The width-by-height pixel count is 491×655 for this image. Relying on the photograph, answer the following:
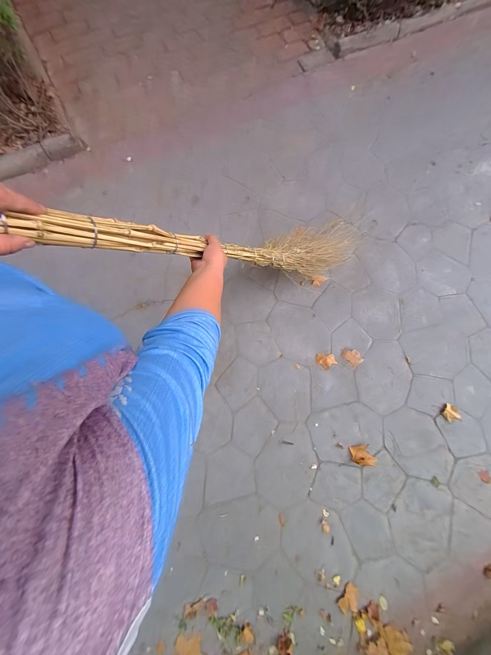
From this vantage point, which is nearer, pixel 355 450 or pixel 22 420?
pixel 22 420

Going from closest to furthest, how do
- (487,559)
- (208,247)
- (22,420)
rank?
1. (22,420)
2. (208,247)
3. (487,559)

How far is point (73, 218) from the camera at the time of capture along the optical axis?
0.312 metres

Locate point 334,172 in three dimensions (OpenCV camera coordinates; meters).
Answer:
(0.580, -1.012, 1.578)

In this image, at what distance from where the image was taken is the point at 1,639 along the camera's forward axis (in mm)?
83

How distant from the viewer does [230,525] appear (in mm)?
1139

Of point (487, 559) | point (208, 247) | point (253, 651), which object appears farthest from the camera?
point (487, 559)

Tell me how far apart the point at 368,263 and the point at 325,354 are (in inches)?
24.46

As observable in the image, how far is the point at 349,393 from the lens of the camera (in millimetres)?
1267

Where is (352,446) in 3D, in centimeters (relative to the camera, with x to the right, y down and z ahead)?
(54.0, 60.1, 122.6)

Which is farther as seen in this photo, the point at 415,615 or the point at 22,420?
the point at 415,615

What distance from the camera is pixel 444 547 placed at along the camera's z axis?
1.192 m

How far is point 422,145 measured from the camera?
1588 mm

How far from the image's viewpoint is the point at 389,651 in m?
1.087

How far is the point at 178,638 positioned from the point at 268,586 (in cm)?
41.8

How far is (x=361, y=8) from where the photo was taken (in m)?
1.635

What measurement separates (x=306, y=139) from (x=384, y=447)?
1.943 meters

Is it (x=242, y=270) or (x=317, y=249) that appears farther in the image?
(x=242, y=270)

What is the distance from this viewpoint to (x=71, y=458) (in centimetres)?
13.0

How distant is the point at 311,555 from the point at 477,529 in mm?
843

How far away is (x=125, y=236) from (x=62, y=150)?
177.2 centimetres

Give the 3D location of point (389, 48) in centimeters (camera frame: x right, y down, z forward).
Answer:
(103.5, -201.1, 174.5)

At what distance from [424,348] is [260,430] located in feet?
3.312
